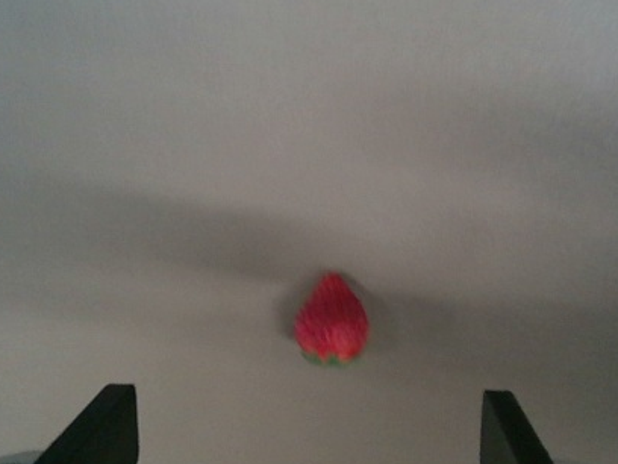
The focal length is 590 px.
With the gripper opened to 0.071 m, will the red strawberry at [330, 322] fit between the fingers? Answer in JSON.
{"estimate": true}

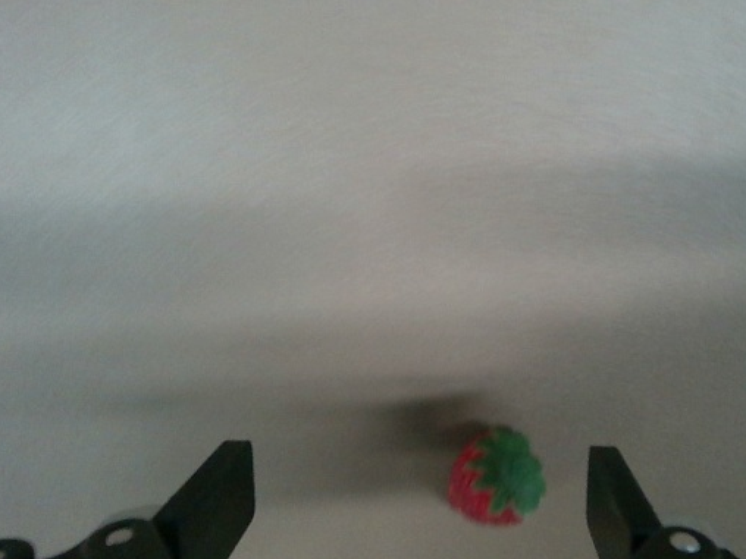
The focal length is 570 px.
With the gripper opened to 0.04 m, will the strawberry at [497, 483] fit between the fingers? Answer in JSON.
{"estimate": true}

